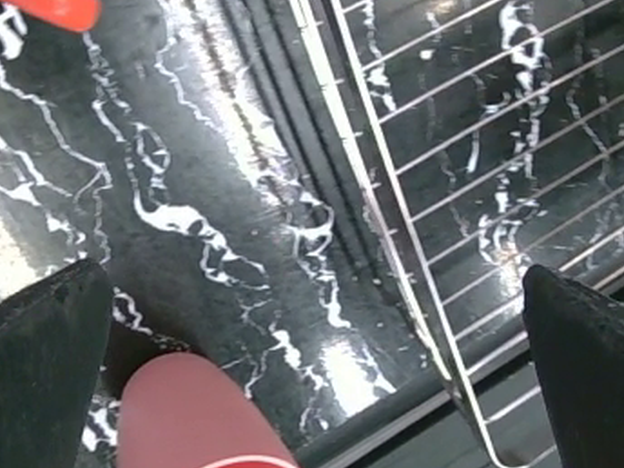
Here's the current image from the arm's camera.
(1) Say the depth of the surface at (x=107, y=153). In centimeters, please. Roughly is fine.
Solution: 33
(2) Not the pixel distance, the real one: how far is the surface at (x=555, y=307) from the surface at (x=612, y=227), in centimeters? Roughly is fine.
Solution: 39
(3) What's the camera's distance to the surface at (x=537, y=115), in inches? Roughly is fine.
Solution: 16
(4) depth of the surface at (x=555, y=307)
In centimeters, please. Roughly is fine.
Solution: 13
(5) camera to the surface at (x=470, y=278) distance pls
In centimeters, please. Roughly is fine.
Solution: 45
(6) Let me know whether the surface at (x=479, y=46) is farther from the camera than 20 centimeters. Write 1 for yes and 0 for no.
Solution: 1
